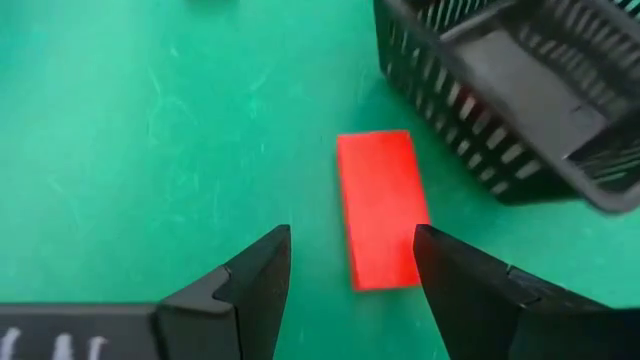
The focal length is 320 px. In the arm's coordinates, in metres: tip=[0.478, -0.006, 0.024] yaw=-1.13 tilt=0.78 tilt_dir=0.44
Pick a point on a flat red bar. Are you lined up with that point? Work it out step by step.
Flat red bar: at (380, 208)
Going straight down, the gripper lands at: (351, 241)
Offset right in the picture ≈ 0.011 m
Offset up in the picture ≈ 0.012 m
Picture right, in the arm's axes = (cos(yaw), sin(yaw)) = (cos(-1.13), sin(-1.13)) = (0.427, -0.904)
Picture up, in the arm's axes = (-sin(yaw), cos(yaw)) = (0.904, 0.427)
Move = offset right · picture right + offset up · picture up = 0.011 · (0.427, -0.904) + 0.012 · (0.904, 0.427) = (0.016, -0.005) m
Target = tip + move = (0.478, -0.006) + (0.016, -0.005) = (0.494, -0.011) m
Length of the move = √(0.016² + (-0.005)²) = 0.017 m
Lined up (within 0.02 m)? 0.017 < 0.02, so yes
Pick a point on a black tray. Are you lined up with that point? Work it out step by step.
Black tray: at (520, 100)
Going straight down, the gripper lands at: (351, 241)
Offset right in the picture ≈ 0.084 m
Offset up in the picture ≈ 0.071 m
Picture right, in the arm's axes = (cos(yaw), sin(yaw)) = (cos(-1.13), sin(-1.13)) = (0.427, -0.904)
Picture up, in the arm's axes = (-sin(yaw), cos(yaw)) = (0.904, 0.427)
Move = offset right · picture right + offset up · picture up = 0.084 · (0.427, -0.904) + 0.071 · (0.904, 0.427) = (0.100, -0.046) m
Target = tip + move = (0.478, -0.006) + (0.100, -0.046) = (0.578, -0.052) m
Length of the move = √(0.100² + (-0.046)²) = 0.110 m
Lined up (within 0.02 m)? 0.110 ≥ 0.02, so no
